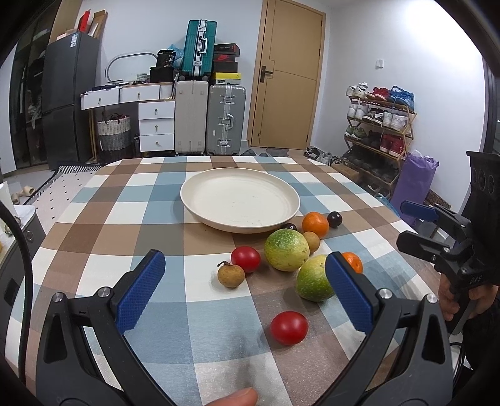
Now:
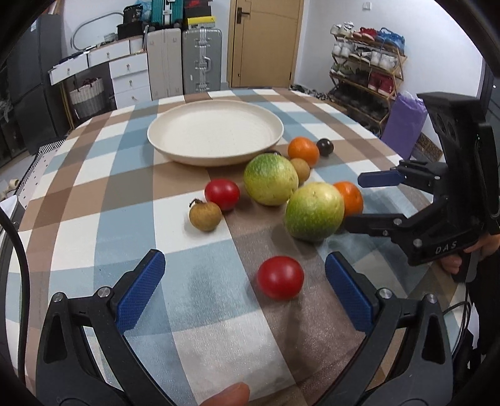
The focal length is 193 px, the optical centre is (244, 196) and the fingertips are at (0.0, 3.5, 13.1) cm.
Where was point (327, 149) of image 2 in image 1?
[336, 222]
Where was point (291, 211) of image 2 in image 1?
[301, 277]
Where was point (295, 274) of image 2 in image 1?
[301, 326]
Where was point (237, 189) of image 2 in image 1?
[259, 256]
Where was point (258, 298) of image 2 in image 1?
[269, 343]
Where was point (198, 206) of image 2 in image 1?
[226, 267]
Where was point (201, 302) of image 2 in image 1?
[222, 343]
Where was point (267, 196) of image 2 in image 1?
[283, 264]
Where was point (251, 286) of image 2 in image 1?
[264, 334]
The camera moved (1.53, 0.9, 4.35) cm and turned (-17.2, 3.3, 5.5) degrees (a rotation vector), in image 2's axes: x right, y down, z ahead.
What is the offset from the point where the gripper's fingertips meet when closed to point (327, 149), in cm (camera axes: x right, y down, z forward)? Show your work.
In image 1: (336, 222)
Lens distortion: small
Without the rotation = (336, 222) rotated by (17.2, -3.3, -5.5) degrees = (323, 155)
Shift in y = 155 - 149 = 6 px, too small to triangulate
Depth by eye: about 28.2 cm
Right of the camera: about 13.3 cm
Down from the camera: about -7.5 cm
Offset = (right, down, depth) - fingertips = (13.3, -7.5, 28.2) - (0.0, 3.5, 13.1) = (13.3, -11.0, 15.1) cm
Between the fingers? no
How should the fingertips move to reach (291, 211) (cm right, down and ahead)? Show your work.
In image 1: (301, 277)
Lens distortion: small
Without the rotation = (301, 277) rotated by (17.2, -3.3, -5.5) degrees = (290, 209)
Shift in y = 209 - 211 = -2 px, too small to triangulate
Depth by eye: about 15.9 cm
Right of the camera = (x - centre x) * depth / focal length = (291 - 244) * 15.9 / 193 = 3.9 cm
Down from the camera = (y - centre y) * depth / focal length = (211 - 196) * 15.9 / 193 = 1.2 cm
Offset = (right, down, depth) - fingertips = (3.9, 1.2, 15.9) - (0.0, 3.5, 13.1) = (3.9, -2.3, 2.8) cm
Between the fingers? no
